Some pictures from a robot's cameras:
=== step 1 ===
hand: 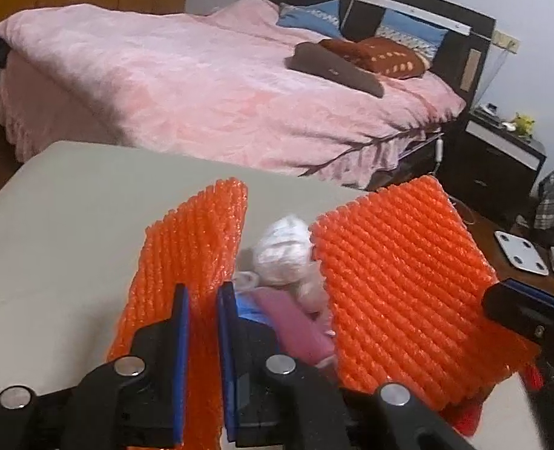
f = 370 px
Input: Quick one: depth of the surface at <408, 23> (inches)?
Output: Somewhere near 76.7 inches.
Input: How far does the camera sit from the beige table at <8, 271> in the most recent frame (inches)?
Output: The beige table at <8, 271> in the most recent frame sits about 10.2 inches away.
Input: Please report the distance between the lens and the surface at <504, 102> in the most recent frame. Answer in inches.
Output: I'd say 73.6 inches.
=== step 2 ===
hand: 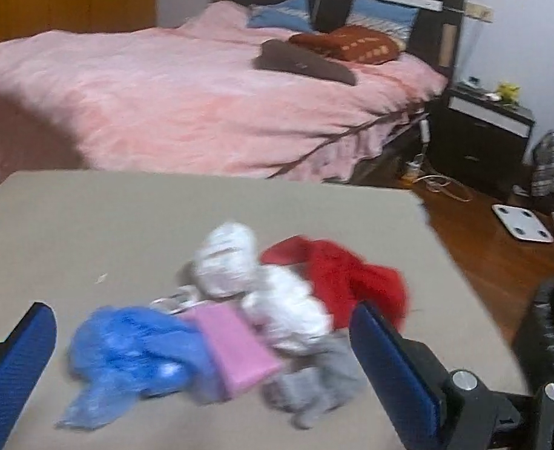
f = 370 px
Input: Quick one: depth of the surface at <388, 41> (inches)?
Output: Maybe 68.0 inches.
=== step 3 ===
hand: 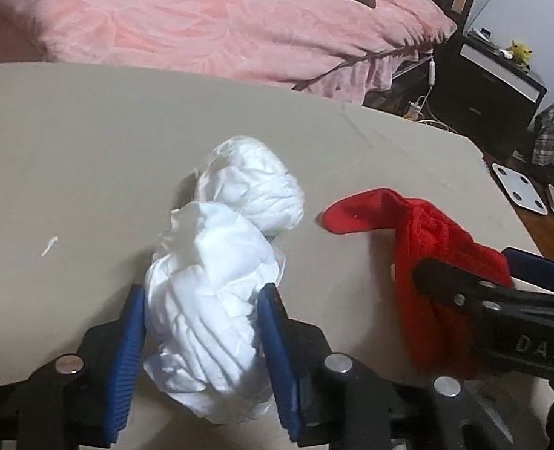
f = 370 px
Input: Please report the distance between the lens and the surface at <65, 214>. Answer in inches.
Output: Close to 6.7 inches.
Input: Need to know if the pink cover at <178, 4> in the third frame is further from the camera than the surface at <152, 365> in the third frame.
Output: Yep.
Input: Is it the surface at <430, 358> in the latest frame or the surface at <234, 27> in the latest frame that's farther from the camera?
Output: The surface at <234, 27> in the latest frame, it's more distant.
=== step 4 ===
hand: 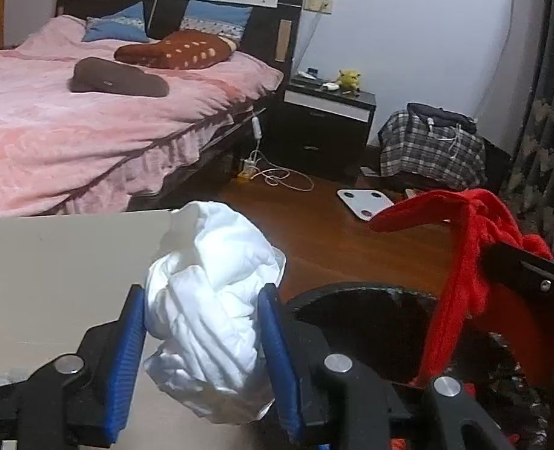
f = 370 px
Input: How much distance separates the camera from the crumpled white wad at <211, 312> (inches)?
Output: The camera is 4.2 inches from the crumpled white wad at <211, 312>.
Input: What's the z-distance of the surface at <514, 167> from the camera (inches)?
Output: Somewhere near 71.0 inches.
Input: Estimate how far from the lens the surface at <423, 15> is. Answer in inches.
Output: Estimated at 71.8 inches.
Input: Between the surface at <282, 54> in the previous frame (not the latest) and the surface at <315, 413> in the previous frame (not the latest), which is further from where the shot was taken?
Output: The surface at <282, 54> in the previous frame (not the latest) is the farther one.
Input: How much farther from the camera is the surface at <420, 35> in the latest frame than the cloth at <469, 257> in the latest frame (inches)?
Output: About 67.8 inches further away.
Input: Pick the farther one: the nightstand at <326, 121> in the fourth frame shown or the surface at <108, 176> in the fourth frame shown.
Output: The nightstand at <326, 121> in the fourth frame shown is further.
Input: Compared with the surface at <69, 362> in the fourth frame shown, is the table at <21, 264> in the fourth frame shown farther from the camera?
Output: Yep.
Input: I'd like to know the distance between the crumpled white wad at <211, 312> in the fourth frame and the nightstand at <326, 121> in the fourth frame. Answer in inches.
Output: 74.2 inches
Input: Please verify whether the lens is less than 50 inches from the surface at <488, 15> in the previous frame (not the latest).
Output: Nope.
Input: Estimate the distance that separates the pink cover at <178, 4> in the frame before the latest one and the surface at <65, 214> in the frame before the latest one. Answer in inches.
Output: The distance is about 16.7 inches.
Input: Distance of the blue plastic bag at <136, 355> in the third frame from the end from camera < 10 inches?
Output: Yep.
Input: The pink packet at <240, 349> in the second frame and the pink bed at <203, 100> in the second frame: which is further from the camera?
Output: Probably the pink bed.
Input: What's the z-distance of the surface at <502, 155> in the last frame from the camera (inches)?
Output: 74.4 inches, roughly.
